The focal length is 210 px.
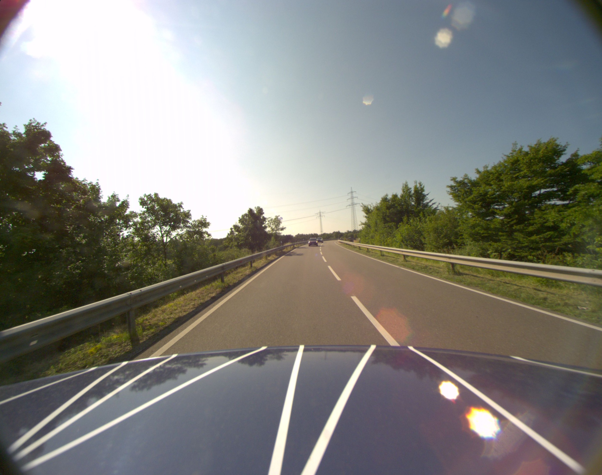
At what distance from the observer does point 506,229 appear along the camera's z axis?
9061 millimetres

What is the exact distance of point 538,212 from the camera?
27.9 feet

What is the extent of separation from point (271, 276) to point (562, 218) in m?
10.5

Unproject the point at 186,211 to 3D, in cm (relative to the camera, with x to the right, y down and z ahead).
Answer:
(-652, -160, 1196)

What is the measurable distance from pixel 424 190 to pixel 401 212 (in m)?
2.89

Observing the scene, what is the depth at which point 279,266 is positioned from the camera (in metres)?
12.4

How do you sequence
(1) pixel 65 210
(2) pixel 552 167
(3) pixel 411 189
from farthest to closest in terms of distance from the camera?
1. (3) pixel 411 189
2. (2) pixel 552 167
3. (1) pixel 65 210

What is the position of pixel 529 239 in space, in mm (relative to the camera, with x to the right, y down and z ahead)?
(9172, -21, 8520)

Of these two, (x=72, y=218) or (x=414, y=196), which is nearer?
(x=72, y=218)

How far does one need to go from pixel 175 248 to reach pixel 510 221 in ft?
53.7

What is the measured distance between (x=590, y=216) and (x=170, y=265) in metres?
16.3

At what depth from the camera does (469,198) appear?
10.8 metres

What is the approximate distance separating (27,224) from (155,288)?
3799 millimetres

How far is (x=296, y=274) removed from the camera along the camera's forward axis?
9.70m

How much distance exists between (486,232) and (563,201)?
2.64m

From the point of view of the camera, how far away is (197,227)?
1234cm

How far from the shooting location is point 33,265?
5.69 metres

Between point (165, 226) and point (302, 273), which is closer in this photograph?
point (302, 273)

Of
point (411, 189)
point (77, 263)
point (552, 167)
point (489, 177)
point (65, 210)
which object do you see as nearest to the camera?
point (77, 263)

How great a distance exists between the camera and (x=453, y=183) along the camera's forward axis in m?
11.3

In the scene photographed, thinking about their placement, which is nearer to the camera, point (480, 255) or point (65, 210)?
point (65, 210)

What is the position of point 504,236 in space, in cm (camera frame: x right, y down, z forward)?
(862, -13, 900)

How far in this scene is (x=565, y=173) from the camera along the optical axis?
26.1 feet
